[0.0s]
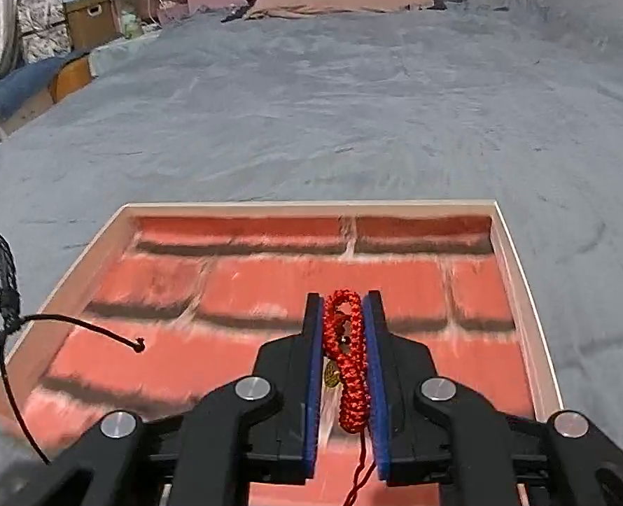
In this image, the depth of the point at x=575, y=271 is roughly 29.2 cm.
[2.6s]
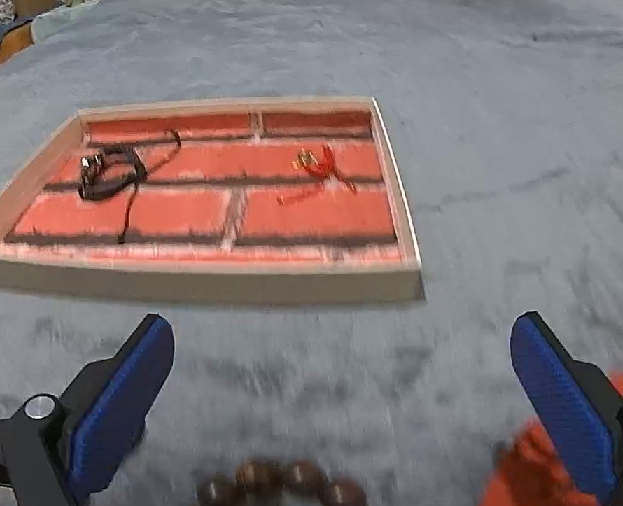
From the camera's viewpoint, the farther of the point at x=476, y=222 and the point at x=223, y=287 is the point at x=476, y=222.
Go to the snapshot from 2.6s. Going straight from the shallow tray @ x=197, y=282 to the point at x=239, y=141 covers 21.6 cm.
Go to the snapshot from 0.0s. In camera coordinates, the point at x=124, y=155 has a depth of 55.8 cm.
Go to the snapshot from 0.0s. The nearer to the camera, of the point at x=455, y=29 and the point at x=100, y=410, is the point at x=100, y=410.
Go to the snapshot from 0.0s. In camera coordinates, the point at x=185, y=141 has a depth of 56.7 cm.
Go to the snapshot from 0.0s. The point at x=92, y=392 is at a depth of 25.5 cm.
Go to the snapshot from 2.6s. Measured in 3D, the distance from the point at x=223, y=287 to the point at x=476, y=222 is 19.1 cm.
